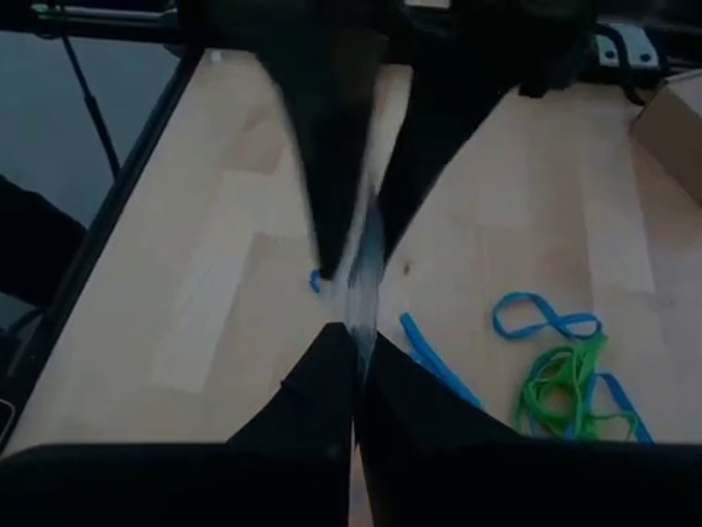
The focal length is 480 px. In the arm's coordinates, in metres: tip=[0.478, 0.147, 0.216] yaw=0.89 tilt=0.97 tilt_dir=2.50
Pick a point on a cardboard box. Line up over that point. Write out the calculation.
Cardboard box: at (696, 129)
Spot straight below the gripper: (337, 498)
Gap right in the image ≈ 0.286 m
Gap up in the image ≈ 0.244 m
Image right, in the arm's axes = (cos(yaw), sin(yaw)) = (cos(0.89), sin(0.89)) = (0.629, 0.777)
Image up, in the arm's axes = (-sin(yaw), cos(yaw)) = (-0.777, 0.629)
Move = gap right · image right + gap up · image up = 0.286 · (0.629, 0.777) + 0.244 · (-0.777, 0.629) = (-0.010, 0.376) m
Goal = tip + move = (0.478, 0.147) + (-0.010, 0.376) = (0.468, 0.523) m
Distance to move = √((-0.010)² + 0.376²) = 0.376 m
Already lined up (within 0.02 m)? 0.376 ≥ 0.02, so no
